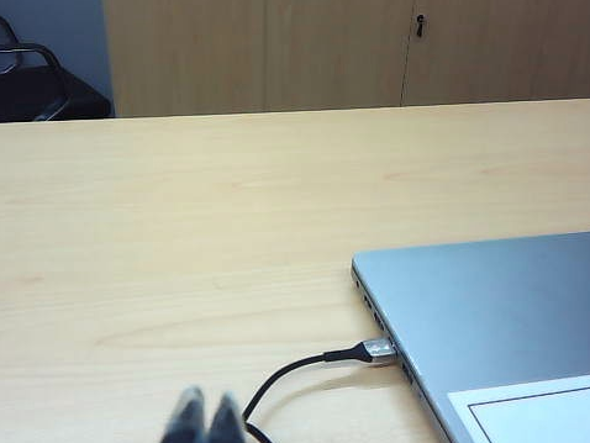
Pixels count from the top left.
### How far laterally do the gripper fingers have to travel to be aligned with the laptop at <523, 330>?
159mm right

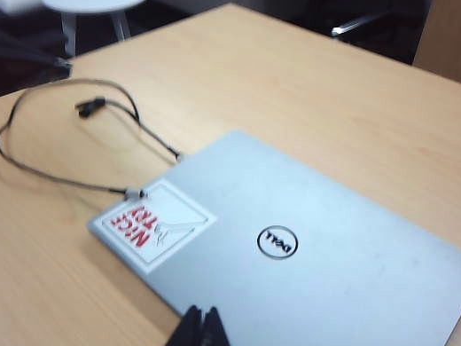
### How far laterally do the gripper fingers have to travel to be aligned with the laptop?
67mm right

